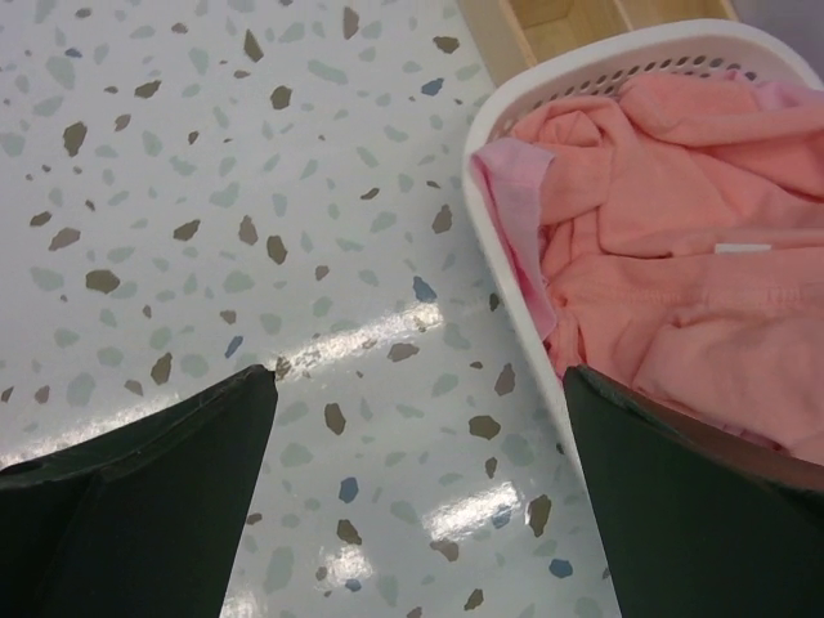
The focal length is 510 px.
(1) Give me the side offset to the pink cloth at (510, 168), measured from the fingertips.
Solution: 44 mm right
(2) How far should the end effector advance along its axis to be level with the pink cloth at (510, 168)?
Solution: 129 mm
